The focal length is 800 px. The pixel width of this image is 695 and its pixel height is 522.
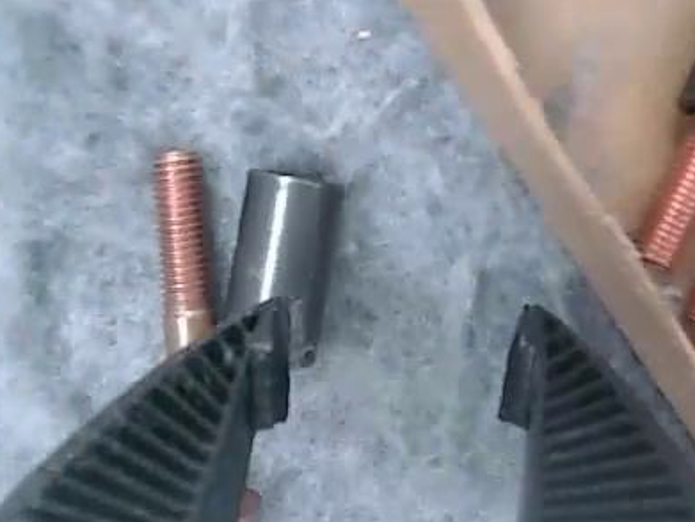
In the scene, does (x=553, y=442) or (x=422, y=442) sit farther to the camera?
(x=422, y=442)

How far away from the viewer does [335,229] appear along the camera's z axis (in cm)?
15.4

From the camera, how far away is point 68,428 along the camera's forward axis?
0.501 ft

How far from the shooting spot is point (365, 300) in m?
0.158

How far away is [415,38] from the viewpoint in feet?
0.502

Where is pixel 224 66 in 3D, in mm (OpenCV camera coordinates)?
(-23, -37, 149)

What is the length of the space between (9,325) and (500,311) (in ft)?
0.306

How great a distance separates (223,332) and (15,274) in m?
0.054

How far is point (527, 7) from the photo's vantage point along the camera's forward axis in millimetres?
155

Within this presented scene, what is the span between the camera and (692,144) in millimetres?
158

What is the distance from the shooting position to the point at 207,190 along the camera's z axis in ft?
0.496

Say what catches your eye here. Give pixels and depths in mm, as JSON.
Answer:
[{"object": "box wall", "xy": [479, 57], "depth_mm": 133}, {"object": "loose copper bolt", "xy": [182, 247], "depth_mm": 148}, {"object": "loose black sleeve", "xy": [283, 247], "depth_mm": 146}]

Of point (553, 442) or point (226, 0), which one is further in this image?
point (226, 0)

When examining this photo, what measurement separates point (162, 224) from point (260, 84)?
3.2cm

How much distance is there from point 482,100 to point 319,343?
5.6cm

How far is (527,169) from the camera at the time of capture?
15.1 cm

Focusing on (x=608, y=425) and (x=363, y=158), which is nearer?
(x=608, y=425)

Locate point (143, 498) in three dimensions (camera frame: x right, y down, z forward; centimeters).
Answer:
(-2.2, 2.6, 9.0)
